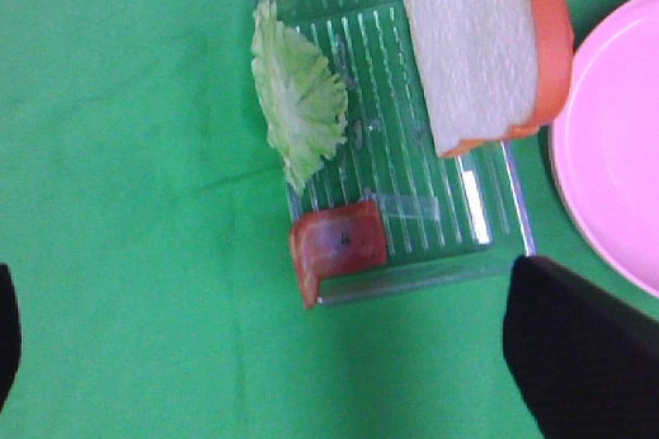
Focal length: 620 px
left or right for the pink plate at column 631, row 155 -> right
Looking at the image, how far left or right of the fingertips is the lettuce leaf at column 300, row 111? (Unit: centimeters) Count left as positive. -> -3.0
Going 60 centimetres along the direction the fingers point: short of the pink plate at column 631, row 155 still? Write 1 for yes and 0 for no. -> 0
How far forward must the end effector still travel before its fingertips come level with the lettuce leaf at column 300, row 111? (Unit: centimeters) -> 28.5
